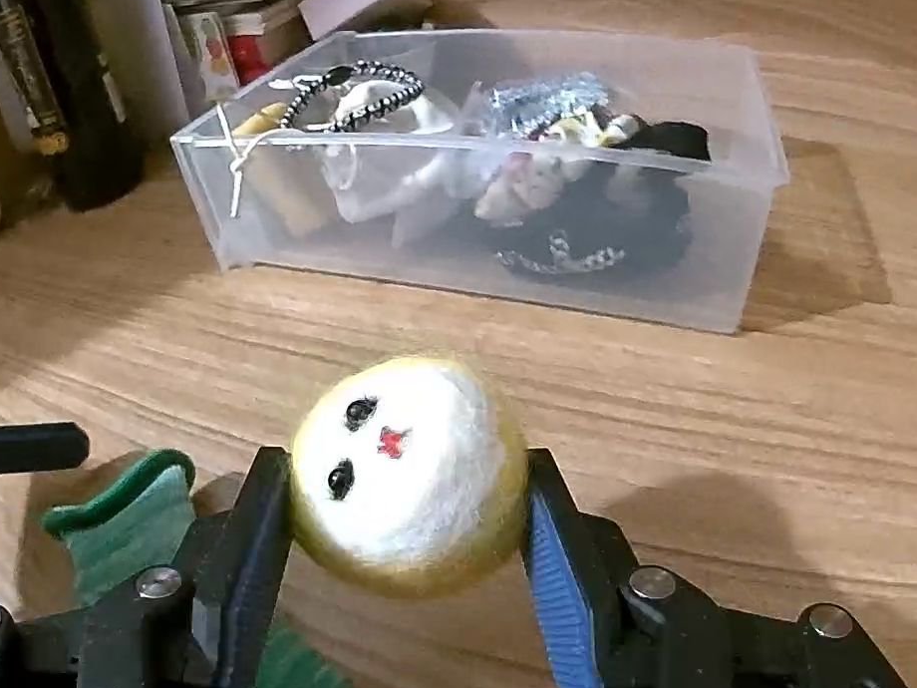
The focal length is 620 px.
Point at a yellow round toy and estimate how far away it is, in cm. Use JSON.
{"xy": [408, 464], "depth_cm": 9.7}
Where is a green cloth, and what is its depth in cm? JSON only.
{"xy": [137, 521], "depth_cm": 17.5}
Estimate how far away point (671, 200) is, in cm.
19.1
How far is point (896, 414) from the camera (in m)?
0.17
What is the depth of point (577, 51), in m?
0.31
